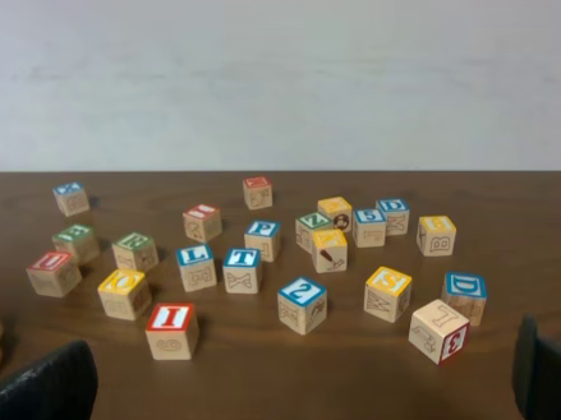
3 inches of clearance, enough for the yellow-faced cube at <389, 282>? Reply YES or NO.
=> YES
